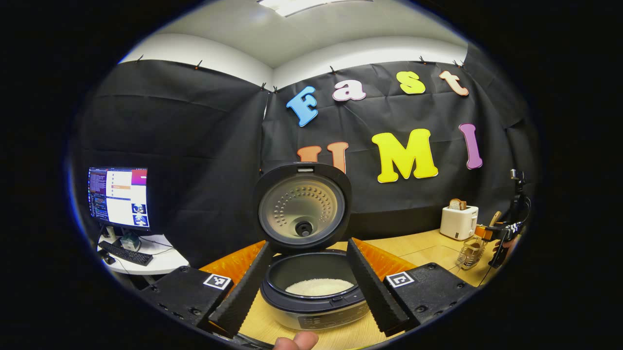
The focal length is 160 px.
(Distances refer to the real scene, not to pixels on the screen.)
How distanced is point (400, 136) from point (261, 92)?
1037mm

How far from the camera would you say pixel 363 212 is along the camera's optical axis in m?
0.715

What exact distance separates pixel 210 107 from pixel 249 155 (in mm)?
444

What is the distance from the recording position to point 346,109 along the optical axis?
0.808m

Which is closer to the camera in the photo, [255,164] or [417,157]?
[417,157]

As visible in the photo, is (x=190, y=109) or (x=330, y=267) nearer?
(x=330, y=267)

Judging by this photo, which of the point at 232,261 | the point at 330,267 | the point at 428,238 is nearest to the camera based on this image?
the point at 232,261

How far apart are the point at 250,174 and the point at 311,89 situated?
0.763 metres

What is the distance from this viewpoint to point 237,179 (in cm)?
86.0

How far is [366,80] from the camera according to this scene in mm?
750

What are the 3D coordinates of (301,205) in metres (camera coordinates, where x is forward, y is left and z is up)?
(0.318, 0.021, -0.073)

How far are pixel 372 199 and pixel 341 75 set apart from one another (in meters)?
0.912

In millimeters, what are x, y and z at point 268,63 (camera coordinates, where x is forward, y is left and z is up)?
(1403, 540, 1596)

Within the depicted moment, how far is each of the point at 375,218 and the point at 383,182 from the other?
208 millimetres

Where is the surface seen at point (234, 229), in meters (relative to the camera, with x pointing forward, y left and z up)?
(0.793, 0.462, -0.371)

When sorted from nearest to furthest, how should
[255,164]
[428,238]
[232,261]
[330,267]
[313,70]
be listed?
[232,261]
[330,267]
[428,238]
[255,164]
[313,70]

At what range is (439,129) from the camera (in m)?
0.554

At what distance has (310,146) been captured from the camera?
898mm

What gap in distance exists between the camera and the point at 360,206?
0.724m

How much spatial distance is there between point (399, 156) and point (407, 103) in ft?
1.142

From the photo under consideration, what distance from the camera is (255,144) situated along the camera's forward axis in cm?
97.6

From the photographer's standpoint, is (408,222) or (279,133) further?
(279,133)

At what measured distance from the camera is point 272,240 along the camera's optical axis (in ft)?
1.017
